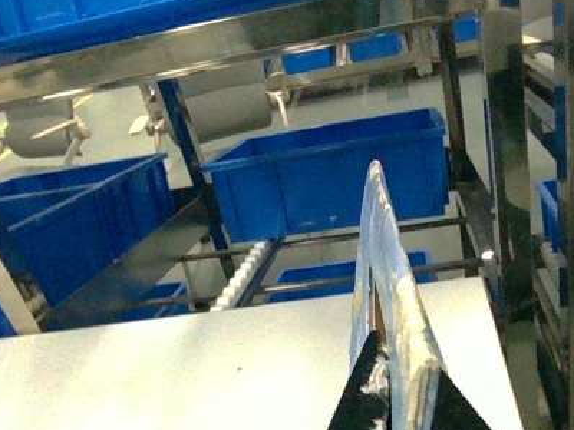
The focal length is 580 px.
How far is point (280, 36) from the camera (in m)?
0.53
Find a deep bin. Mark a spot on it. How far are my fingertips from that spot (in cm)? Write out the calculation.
Where the fingertips would meet: at (388, 352), depth ≈ 10.0 cm
Deep bin: at (296, 181), depth ≈ 106.0 cm
Ahead = object depth - fingertip depth = 106.0 - 10.0 = 96.0 cm
Right of the fingertips ≈ -8.6 cm
Down from the fingertips ≈ -9.8 cm
Straight-line distance = √(ahead² + right² + down²) = √(96.0² + (-8.6)² + (-9.8)²) = 96.9 cm
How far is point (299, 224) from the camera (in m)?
1.09
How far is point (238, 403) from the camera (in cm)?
57.8
